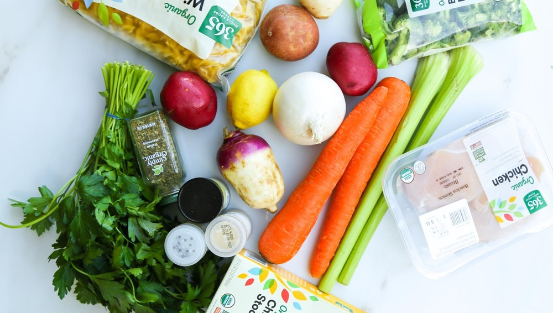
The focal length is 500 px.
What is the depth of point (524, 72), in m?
0.614
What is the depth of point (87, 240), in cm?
54.1
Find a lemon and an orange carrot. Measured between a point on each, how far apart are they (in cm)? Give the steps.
Lemon: pixel (251, 98), depth ≈ 56.0 cm
Orange carrot: pixel (360, 173), depth ≈ 59.5 cm
Difference in the image plane ≈ 15.4 cm
Depth difference = 59.5 − 56.0 = 3.5 cm
Distance = √(difference in the image plane² + depth difference²) = √(15.4² + 3.5²) = 15.8 cm
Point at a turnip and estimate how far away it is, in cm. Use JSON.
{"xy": [251, 170], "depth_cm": 55.9}
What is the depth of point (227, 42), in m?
0.557
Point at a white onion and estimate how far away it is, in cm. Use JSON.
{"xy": [308, 108], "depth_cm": 54.2}
